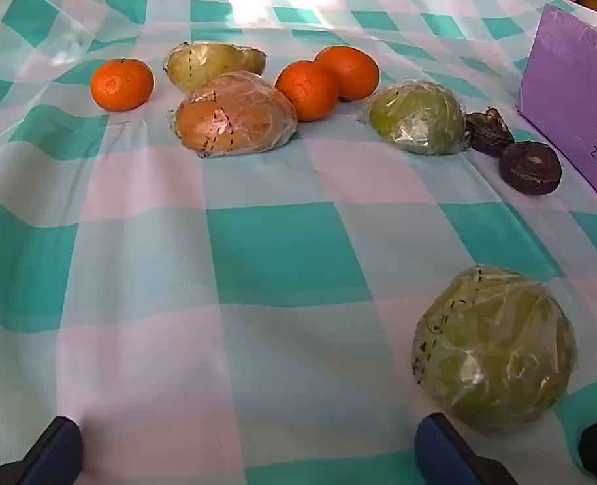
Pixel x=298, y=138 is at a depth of 23 centimetres.
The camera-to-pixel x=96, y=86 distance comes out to 22 centimetres.
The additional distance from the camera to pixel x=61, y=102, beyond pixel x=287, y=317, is 9 centimetres.
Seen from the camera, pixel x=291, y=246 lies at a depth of 16 centimetres.
